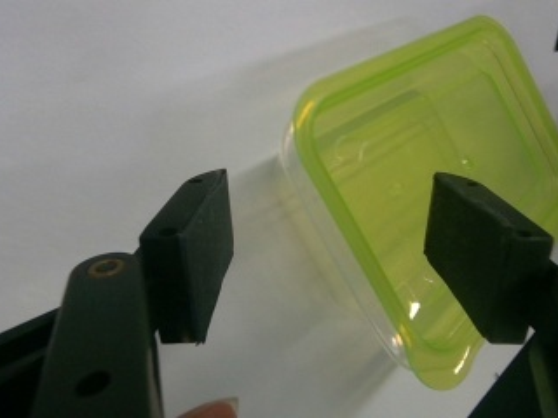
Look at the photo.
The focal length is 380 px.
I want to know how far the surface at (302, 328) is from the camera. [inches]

The camera is 6.2 inches from the surface at (302, 328).

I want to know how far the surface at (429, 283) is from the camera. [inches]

The camera is 7.6 inches from the surface at (429, 283).

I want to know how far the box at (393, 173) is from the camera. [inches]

The camera is 7.8 inches from the box at (393, 173).

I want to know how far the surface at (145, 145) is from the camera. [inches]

The camera is 5.7 inches from the surface at (145, 145).

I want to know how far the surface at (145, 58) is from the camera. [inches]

The camera is 6.0 inches from the surface at (145, 58).

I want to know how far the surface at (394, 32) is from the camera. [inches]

The camera is 8.7 inches from the surface at (394, 32).

